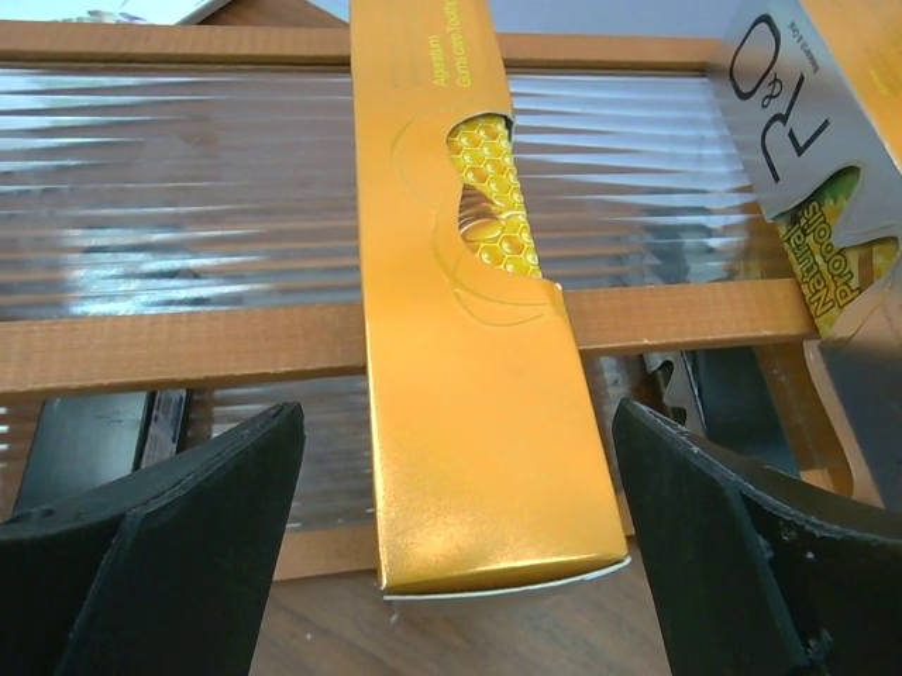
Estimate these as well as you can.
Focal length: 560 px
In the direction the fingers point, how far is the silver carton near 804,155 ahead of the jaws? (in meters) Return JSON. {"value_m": 0.077}
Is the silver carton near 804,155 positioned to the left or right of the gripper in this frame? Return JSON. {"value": "right"}
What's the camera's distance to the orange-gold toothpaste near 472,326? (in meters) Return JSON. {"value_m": 0.103}
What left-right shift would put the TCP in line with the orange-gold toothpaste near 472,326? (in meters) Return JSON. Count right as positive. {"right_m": 0.003}
